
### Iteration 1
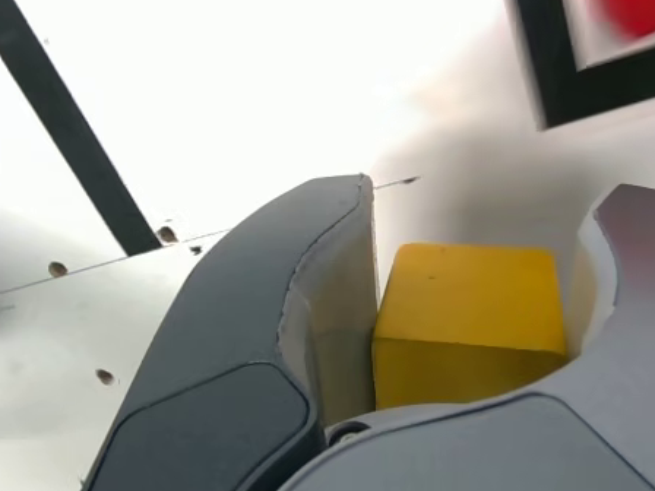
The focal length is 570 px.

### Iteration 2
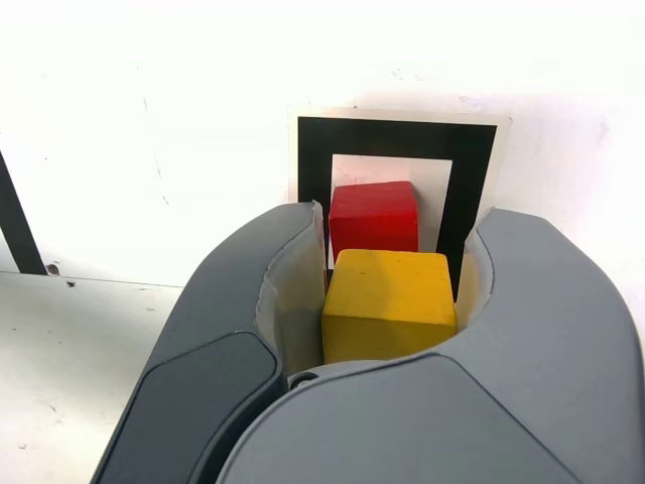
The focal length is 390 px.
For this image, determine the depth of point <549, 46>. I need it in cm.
approx. 16.9 cm
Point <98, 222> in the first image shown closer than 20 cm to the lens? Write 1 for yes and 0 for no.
0
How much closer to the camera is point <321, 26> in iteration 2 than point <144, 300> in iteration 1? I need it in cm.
10.6 cm
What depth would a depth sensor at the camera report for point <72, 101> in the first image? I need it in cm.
approx. 23.4 cm
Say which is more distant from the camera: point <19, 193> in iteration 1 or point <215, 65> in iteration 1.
point <19, 193> in iteration 1
